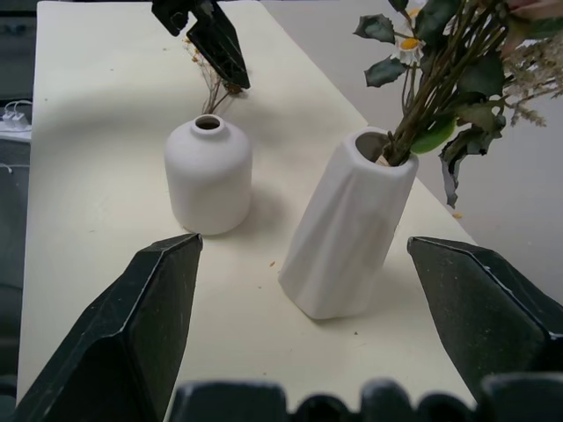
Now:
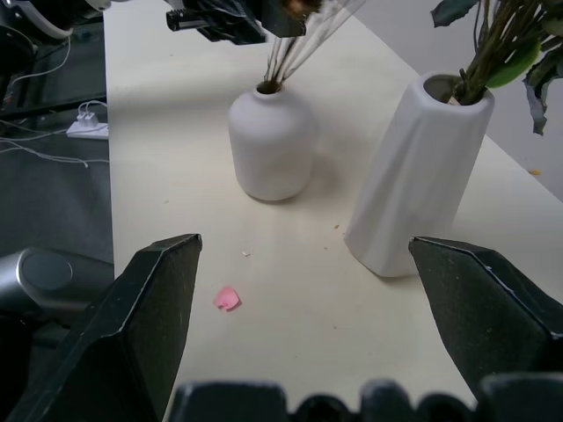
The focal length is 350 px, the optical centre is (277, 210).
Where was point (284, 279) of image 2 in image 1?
[215, 319]
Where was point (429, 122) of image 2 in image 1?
[359, 179]
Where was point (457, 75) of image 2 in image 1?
[386, 135]
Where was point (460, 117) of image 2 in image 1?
[387, 177]
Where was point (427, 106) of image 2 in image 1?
[357, 164]
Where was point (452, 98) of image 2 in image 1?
[381, 156]
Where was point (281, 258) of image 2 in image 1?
[213, 296]
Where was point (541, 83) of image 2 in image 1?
[454, 159]
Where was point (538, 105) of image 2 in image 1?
[451, 181]
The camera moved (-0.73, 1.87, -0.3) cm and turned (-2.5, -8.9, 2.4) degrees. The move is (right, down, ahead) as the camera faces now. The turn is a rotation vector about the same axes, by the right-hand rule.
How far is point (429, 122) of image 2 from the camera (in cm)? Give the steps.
Match in image 1: (359, 179)
Lens distortion: small
Corrected for the turn = (359, 179) rotated by (2.5, 8.9, -2.4) degrees = (418, 157)
Shift in y = 157 - 122 = 35 px
Pixels from centre = 157 - 210 = -53 px
Depth = (focal length × move down - pixels from centre × move ahead) / shift = (350 × 1.87 - (-53) × (-0.3)) / 35 = (654.5 - 15.9) / 35 = 638.6 / 35 = 18.2 cm
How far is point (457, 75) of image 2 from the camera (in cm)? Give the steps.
Match in image 1: (386, 135)
Lens distortion: small
Corrected for the turn = (386, 135) rotated by (2.5, 8.9, -2.4) degrees = (447, 107)
Shift in y = 107 - 75 = 32 px
Pixels from centre = 107 - 210 = -103 px
Depth = (focal length × move down - pixels from centre × move ahead) / shift = (350 × 1.87 - (-103) × (-0.3)) / 32 = (654.5 - 30.9) / 32 = 623.6 / 32 = 19.5 cm
